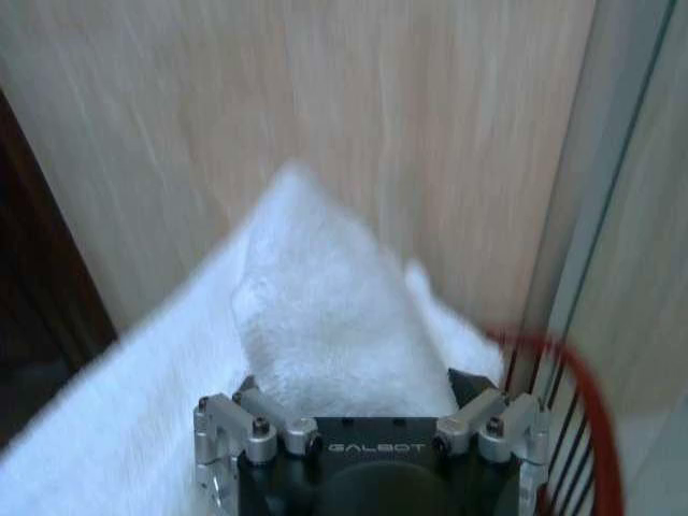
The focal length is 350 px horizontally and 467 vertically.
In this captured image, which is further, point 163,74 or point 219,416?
point 163,74

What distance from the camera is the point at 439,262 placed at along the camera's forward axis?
36.9cm

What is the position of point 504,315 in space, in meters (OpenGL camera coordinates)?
(0.184, -0.044, -0.402)

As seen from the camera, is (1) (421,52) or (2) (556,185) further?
(2) (556,185)

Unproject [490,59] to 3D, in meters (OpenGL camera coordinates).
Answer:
(0.117, 0.124, -0.278)

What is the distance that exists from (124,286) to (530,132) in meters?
0.42

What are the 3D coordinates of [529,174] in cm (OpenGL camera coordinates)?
(17.1, 6.3, -32.2)

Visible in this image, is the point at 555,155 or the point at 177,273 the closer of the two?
the point at 555,155

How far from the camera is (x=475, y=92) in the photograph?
290 mm

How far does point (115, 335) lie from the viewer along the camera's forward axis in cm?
39.6

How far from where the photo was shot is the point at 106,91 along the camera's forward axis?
27.9cm

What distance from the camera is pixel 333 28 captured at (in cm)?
26.6

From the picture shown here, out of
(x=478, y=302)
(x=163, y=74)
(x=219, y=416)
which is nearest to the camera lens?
(x=219, y=416)

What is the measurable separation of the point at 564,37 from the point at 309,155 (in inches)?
8.50

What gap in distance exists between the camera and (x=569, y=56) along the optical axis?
27.3 centimetres

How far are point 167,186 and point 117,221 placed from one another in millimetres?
62

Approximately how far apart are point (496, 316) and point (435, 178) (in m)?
0.16

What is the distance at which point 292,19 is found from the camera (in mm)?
263

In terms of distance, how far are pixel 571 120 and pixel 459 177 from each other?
0.323ft

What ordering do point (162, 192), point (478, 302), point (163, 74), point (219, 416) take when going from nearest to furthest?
point (219, 416)
point (163, 74)
point (162, 192)
point (478, 302)

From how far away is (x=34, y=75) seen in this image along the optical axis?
27.0cm

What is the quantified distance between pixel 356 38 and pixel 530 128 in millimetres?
162

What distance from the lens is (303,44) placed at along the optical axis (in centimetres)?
27.1
